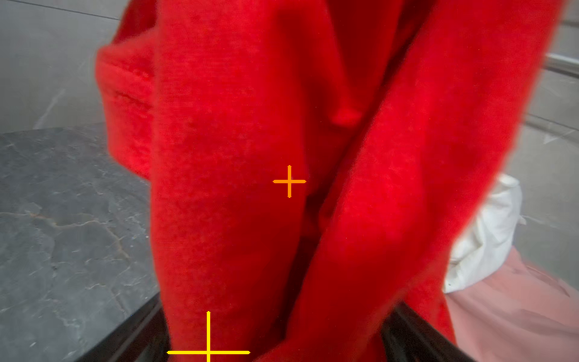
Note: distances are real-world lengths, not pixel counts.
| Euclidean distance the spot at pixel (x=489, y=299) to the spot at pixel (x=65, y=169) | 24 inches. |
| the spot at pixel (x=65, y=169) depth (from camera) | 13 inches. |
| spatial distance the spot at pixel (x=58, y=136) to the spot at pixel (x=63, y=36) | 8 inches. |
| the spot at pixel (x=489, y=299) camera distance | 10 inches. |
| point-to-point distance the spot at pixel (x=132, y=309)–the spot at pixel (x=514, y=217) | 18 inches. |
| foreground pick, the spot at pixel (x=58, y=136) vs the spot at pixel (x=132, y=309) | The spot at pixel (x=132, y=309). |
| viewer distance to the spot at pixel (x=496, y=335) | 9 inches. |
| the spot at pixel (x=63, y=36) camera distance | 16 inches. |
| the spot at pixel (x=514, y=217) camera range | 10 inches. |
